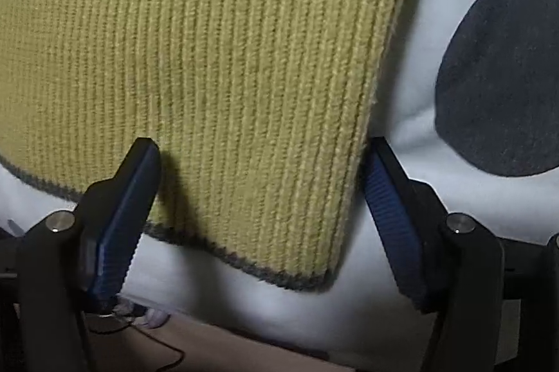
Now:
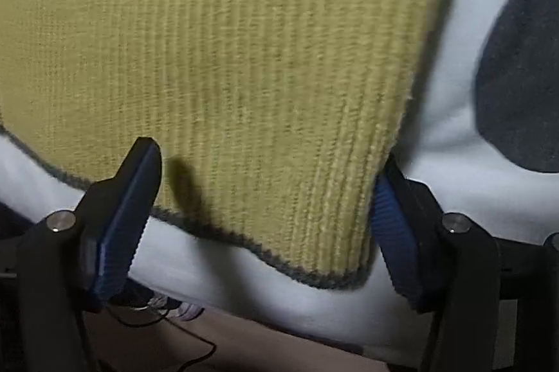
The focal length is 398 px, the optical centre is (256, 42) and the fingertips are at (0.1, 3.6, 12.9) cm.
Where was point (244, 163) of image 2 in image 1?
[206, 166]
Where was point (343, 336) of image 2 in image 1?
[310, 342]
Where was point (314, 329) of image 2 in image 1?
[281, 334]
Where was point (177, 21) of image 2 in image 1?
[143, 24]
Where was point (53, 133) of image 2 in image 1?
[17, 134]
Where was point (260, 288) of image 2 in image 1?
[227, 291]
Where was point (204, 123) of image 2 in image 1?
[167, 126]
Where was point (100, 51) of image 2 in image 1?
[66, 52]
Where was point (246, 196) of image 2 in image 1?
[209, 199]
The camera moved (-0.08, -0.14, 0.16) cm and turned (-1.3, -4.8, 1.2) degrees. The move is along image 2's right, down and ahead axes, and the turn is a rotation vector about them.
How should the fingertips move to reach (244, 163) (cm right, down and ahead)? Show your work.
Same point in image 1: (206, 166)
Lens distortion: small
Without the rotation = (206, 166) rotated by (1.3, 4.8, -1.2) degrees = (242, 156)
Parallax in y = 156 − 163 = -7 px, too small to triangulate
Depth by eye ≈ 11.1 cm
Right of the camera = (x − centre x) × depth / focal length = (244 − 256) × 11.1 / 398 = -0.3 cm
Down from the camera = (y − centre y) × depth / focal length = (163 − 42) × 11.1 / 398 = 3.4 cm
Offset = (right, down, depth) − fingertips = (-0.3, 3.4, 11.1) − (0.1, 3.6, 12.9) = (-0.4, -0.2, -1.8) cm
Would closing now pinch that exact spot? yes
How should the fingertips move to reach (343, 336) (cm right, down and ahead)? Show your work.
Same point in image 1: (310, 342)
Lens distortion: too large to triangulate
Depth by eye ≈ 11.0 cm
Right of the camera ≈ 3.1 cm
Down from the camera ≈ 10.5 cm
Offset = (right, down, depth) − fingertips = (3.1, 10.5, 11.0) − (0.1, 3.6, 12.9) = (3.0, 6.9, -1.9) cm
Would closing now pinch that exact spot? no
